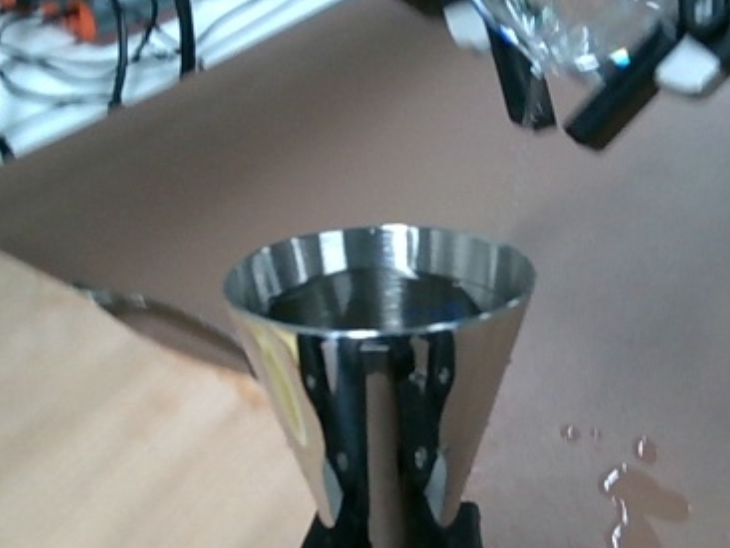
[request] Please compute the straight-line distance between the point at [507, 56] and the jigger located at [377, 367]. (in metres)
[reply] 0.168 m
[request] Please compute the straight-line distance between the point at [208, 166] and the point at [202, 226]. (in metres)
[reply] 0.058 m
[request] Please compute the straight-line distance between the point at [88, 16] and the point at [499, 180]. (in metres)
[reply] 0.315 m
